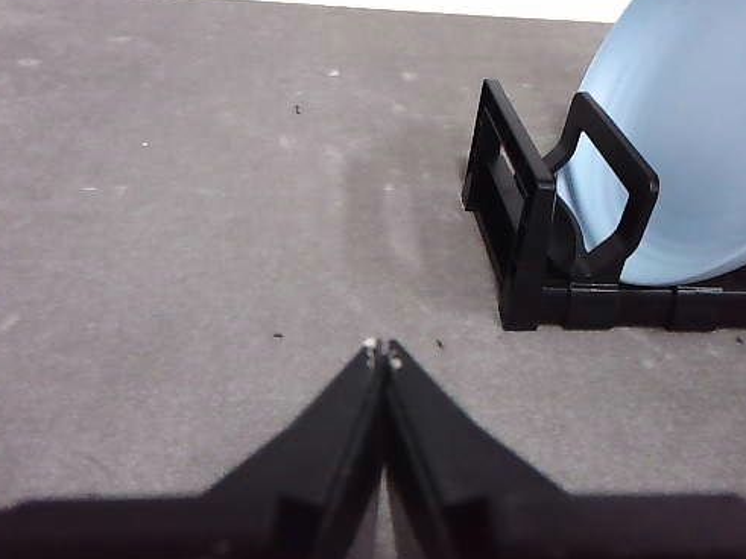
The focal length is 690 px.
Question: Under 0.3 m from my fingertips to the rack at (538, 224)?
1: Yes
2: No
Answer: 1

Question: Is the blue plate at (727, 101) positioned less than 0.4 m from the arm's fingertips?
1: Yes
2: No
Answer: 1

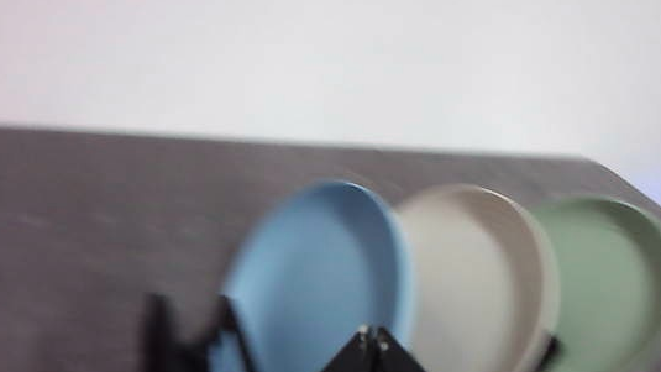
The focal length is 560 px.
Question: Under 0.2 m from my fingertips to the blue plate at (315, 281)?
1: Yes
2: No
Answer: 2

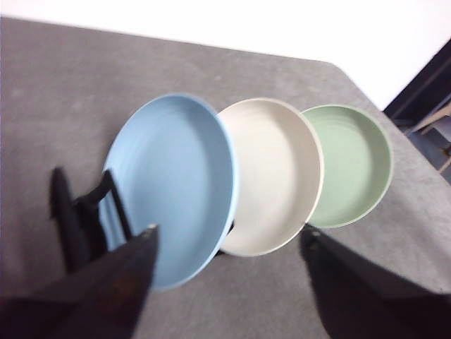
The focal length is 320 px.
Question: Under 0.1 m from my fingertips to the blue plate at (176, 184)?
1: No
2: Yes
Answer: 1

